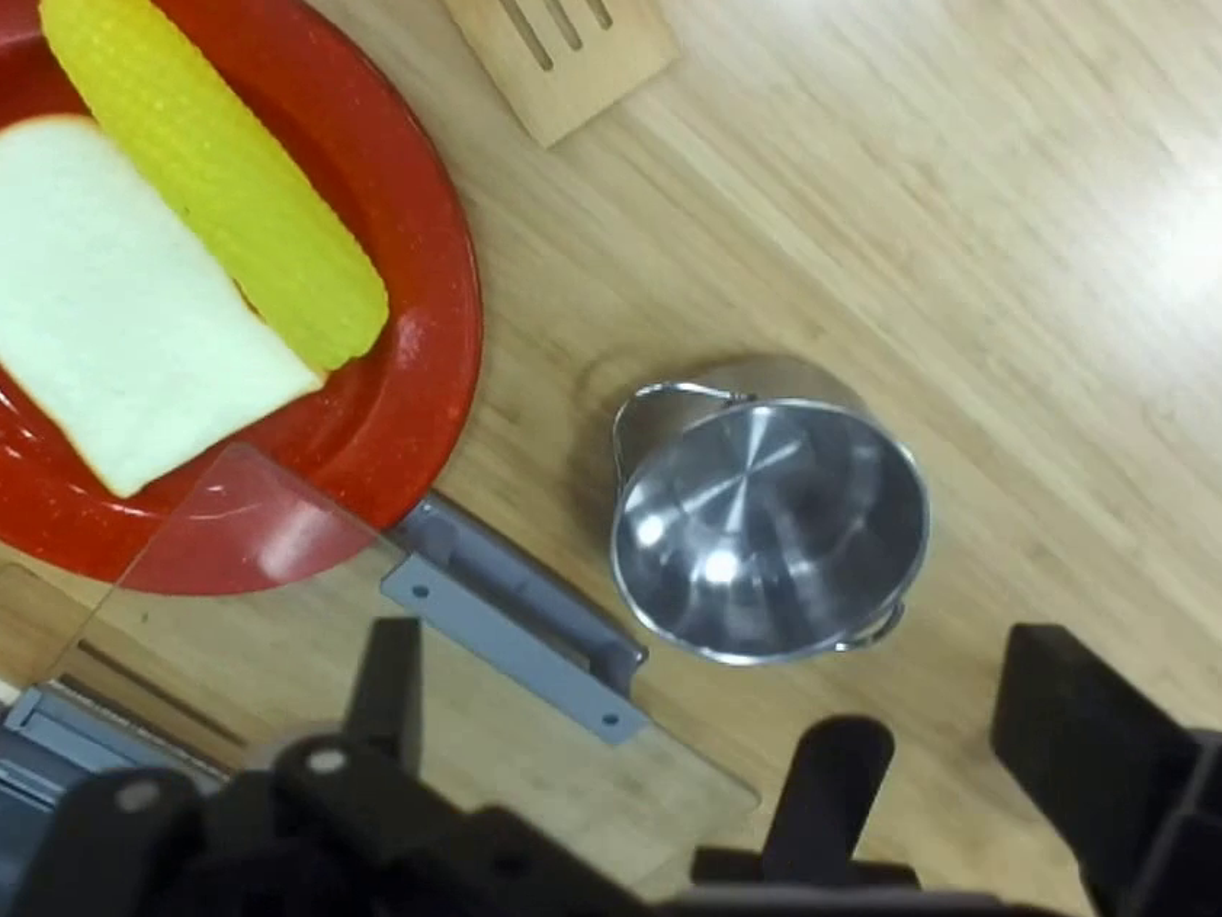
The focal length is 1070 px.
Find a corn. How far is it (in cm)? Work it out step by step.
Pixel: (180, 125)
Opposite edges: (169, 205), (262, 127)
Apparent span = sqrt((262 - 169)^2 + (205 - 127)^2) = 121 px
True span ≈ 3.9 cm
Distance from the camera = focal length * true span / apparent span = 1070 * 3.9 / 121 = 34.5 cm
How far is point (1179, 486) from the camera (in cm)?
44.4
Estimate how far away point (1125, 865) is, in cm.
13.0
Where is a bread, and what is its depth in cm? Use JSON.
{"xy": [96, 300], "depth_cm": 39.4}
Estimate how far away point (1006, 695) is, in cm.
16.1
